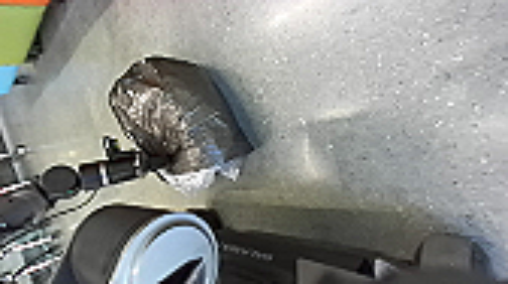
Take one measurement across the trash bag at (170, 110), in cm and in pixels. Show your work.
Physical size ≈ 28.3 cm
Endpoints: (140, 64), (213, 175)
Size in pixels = √((213 - 140)² + (175 - 64)²) = 133 px
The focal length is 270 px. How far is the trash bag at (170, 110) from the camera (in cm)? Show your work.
Depth = focal length · physical size / size in pixels = 270 · 28.3 / 133 = 57.5 cm
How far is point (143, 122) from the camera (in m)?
0.621
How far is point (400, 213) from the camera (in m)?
0.451
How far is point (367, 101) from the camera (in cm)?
44.3
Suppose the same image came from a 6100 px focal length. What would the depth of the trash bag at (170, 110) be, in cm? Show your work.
Depth = focal length · physical size / size in pixels = 6100 · 28.3 / 133 = 1298.0 cm
